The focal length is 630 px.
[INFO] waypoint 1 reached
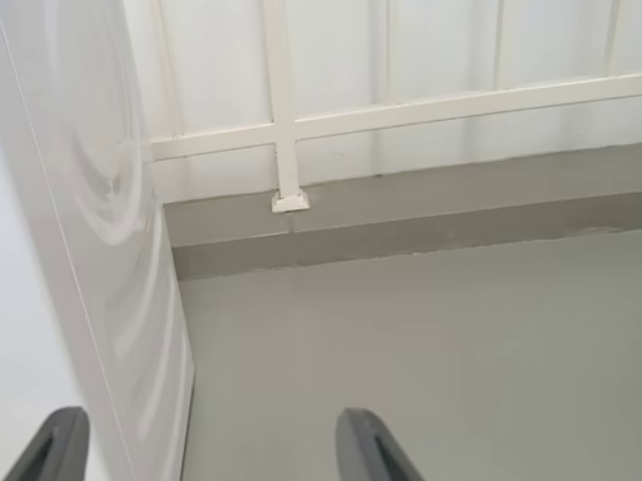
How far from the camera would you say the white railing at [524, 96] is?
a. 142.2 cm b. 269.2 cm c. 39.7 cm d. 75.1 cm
a
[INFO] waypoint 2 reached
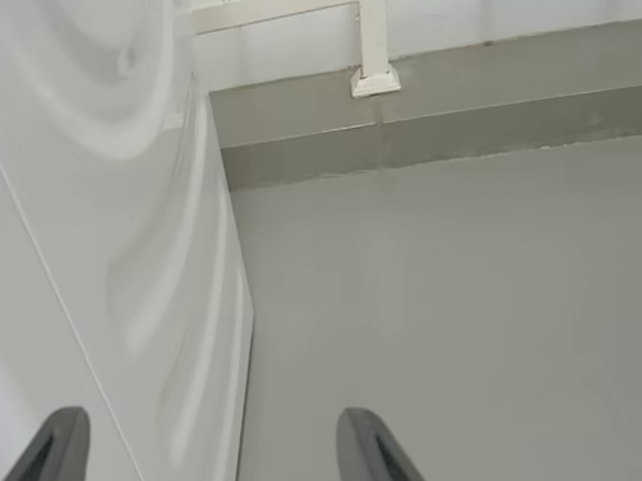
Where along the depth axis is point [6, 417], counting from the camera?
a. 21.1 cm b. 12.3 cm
a
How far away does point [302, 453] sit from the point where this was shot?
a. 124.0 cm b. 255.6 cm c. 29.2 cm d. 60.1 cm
d
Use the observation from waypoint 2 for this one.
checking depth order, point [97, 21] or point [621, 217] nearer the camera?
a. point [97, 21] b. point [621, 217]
a
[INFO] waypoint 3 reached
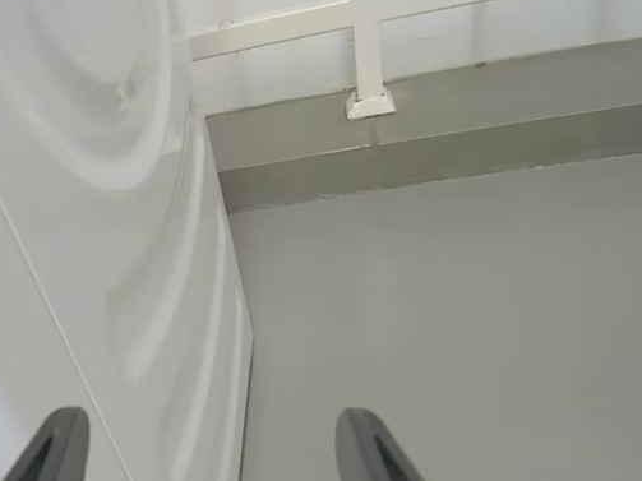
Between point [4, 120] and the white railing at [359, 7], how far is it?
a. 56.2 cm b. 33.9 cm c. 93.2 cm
c
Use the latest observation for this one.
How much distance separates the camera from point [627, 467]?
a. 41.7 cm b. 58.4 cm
b
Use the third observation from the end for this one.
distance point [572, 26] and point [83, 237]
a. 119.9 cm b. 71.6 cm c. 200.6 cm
a
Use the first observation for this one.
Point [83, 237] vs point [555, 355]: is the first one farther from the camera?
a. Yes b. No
b
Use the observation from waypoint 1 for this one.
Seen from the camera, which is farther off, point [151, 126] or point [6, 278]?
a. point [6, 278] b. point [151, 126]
b
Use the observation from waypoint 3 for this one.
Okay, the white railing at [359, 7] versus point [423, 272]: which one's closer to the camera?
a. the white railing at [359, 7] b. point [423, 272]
b
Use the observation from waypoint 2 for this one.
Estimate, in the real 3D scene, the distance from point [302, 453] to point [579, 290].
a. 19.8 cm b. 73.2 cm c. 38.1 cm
c
